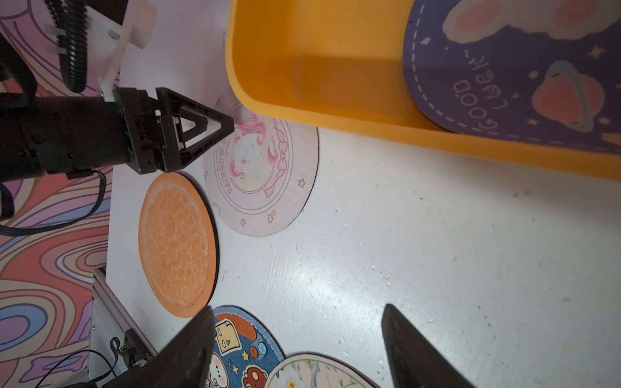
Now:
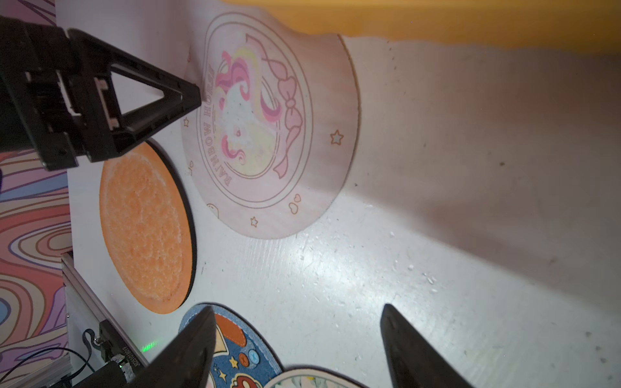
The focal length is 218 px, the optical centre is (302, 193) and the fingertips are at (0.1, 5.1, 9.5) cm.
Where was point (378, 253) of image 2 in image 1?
[352, 258]
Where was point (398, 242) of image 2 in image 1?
[365, 250]
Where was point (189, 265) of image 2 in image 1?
[213, 274]
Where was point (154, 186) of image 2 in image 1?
[188, 211]
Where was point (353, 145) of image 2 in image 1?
[310, 190]
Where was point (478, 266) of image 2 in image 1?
[414, 265]
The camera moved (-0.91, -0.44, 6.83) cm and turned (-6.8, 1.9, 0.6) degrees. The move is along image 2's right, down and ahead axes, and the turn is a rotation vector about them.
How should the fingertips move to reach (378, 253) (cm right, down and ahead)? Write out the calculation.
Same point in image 1: (352, 258)
Lens distortion: small
Corrected for the turn = (352, 258) rotated by (6.8, -1.9, -0.6) degrees = (344, 230)
Shift in x = 344 - 378 = -34 px
Pixels from centre = 344 - 302 = 42 px
Depth = (focal length * move right - pixels from centre * move ahead) / shift = (218 * (-0.91) - 42 * 6.83) / (-34) = (-198.38 - 286.86) / (-34) = -485.24 / (-34) = 14.3 cm
Right of the camera ≈ 5.0 cm
Down from the camera ≈ 3.6 cm
From the fingertips = (right, down, depth) - fingertips = (5.0, 3.6, 14.3) - (0.1, 5.1, 9.5) = (4.9, -1.5, 4.8) cm
Would closing now pinch that exact spot? no
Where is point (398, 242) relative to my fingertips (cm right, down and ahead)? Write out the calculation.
Same point in image 1: (365, 250)
Lens distortion: small
Corrected for the turn = (365, 250) rotated by (6.8, -1.9, -0.6) degrees = (356, 222)
Shift in x = 356 - 398 = -42 px
Pixels from centre = 356 - 302 = 54 px
Depth = (focal length * move right - pixels from centre * move ahead) / shift = (218 * (-0.91) - 54 * 6.83) / (-42) = (-198.38 - 368.82) / (-42) = -567.2 / (-42) = 13.5 cm
Right of the camera = (x - centre x) * depth / focal length = (398 - 302) * 13.5 / 218 = 5.9 cm
Down from the camera = (y - centre y) * depth / focal length = (242 - 193) * 13.5 / 218 = 3.0 cm
From the fingertips = (right, down, depth) - fingertips = (5.9, 3.0, 13.5) - (0.1, 5.1, 9.5) = (5.8, -2.1, 4.0) cm
Would closing now pinch that exact spot? no
